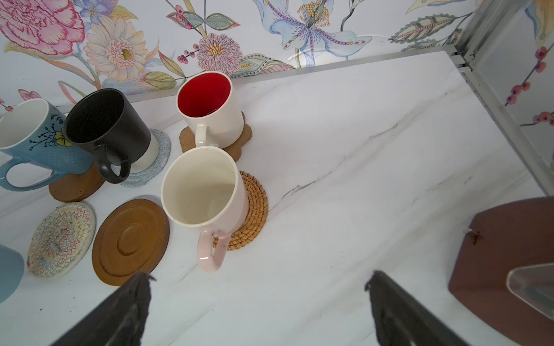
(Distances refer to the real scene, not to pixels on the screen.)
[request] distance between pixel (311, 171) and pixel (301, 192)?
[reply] It comes to 1.3 inches.
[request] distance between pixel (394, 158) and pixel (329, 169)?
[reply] It comes to 3.6 inches.
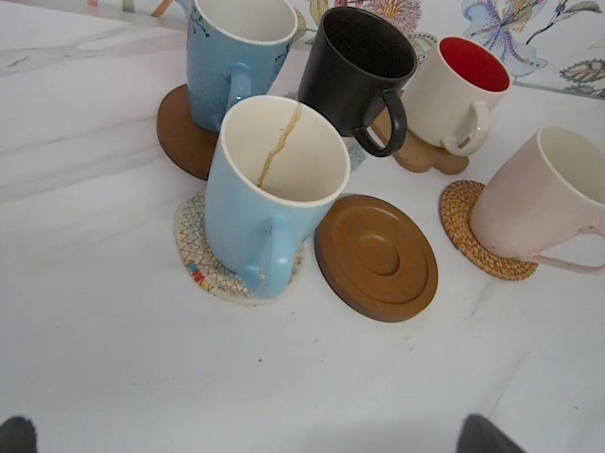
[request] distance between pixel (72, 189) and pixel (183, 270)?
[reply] It comes to 4.1 inches.
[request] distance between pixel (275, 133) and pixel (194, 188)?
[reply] It comes to 3.8 inches.
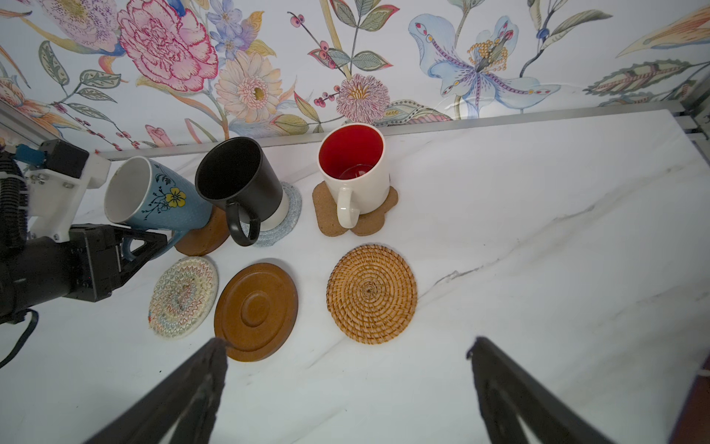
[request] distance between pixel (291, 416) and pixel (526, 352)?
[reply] It comes to 9.6 inches.
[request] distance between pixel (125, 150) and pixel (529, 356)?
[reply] It comes to 32.6 inches.
